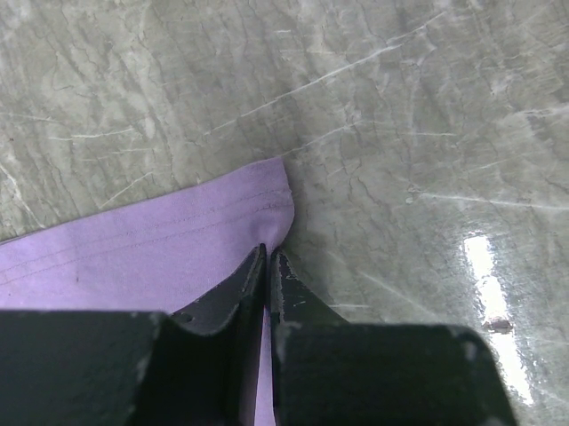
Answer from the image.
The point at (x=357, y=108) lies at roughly one hundred forty-two millimetres from the camera.
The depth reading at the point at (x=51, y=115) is one hundred seventy-seven millimetres.
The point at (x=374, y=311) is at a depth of one hundred forty-six millimetres.
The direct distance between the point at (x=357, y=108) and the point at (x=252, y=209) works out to sixty-one millimetres.
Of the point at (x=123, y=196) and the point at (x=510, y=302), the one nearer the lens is the point at (x=510, y=302).
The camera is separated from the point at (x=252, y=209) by one hundred fifty-three millimetres.
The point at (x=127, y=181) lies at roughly one hundred sixty-nine millimetres from the camera.
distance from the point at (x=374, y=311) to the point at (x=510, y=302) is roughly fifty-two millimetres
